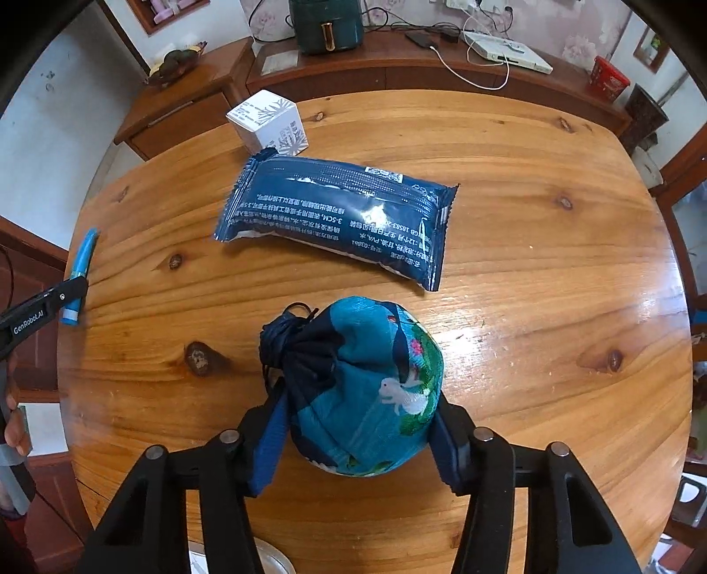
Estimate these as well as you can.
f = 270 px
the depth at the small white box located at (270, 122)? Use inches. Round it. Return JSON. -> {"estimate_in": 5}
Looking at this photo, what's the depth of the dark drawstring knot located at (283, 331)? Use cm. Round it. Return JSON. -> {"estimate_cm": 11}
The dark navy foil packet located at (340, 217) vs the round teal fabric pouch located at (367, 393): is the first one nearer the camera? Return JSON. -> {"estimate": false}
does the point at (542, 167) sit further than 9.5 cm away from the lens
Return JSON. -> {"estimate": true}
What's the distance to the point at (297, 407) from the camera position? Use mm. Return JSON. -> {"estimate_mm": 97}
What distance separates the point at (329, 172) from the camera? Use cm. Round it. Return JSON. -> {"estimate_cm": 12}
